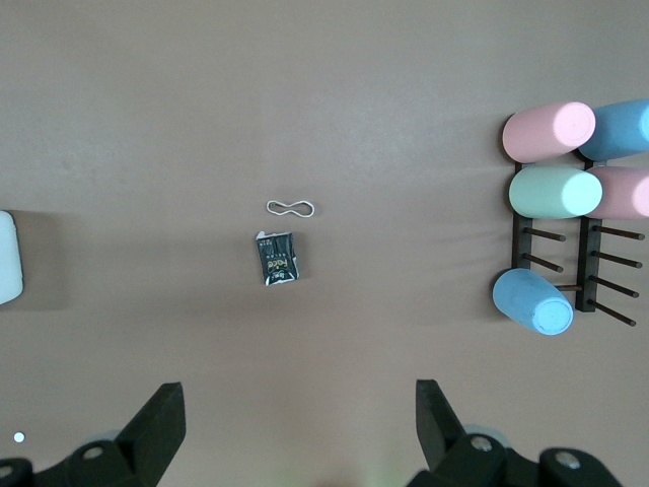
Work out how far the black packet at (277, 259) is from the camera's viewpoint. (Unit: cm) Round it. Approximately 59 cm.
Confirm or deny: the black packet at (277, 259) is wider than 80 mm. no
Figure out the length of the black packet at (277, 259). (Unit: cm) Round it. Estimated 8 cm.
